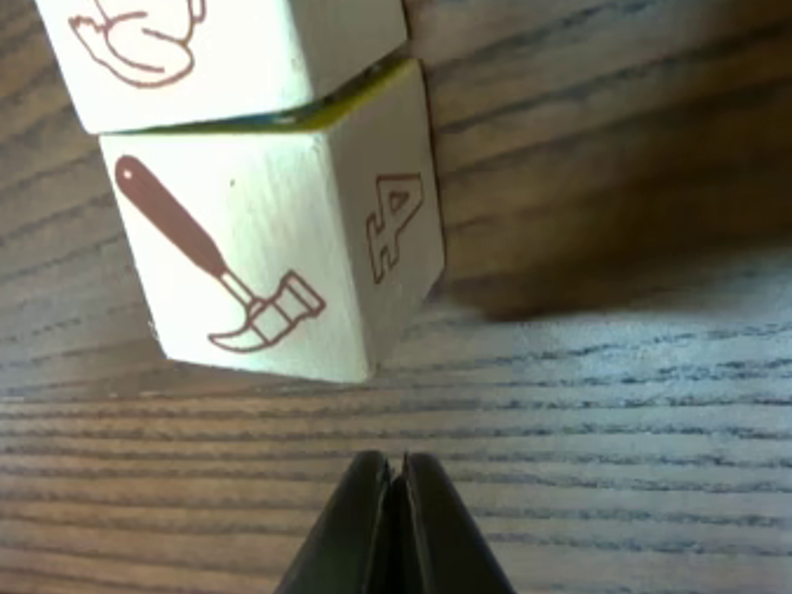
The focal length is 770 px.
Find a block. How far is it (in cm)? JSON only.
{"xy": [283, 217], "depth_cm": 8.1}
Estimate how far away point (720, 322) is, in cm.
10.0
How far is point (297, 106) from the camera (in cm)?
7.6
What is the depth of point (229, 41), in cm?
7.4
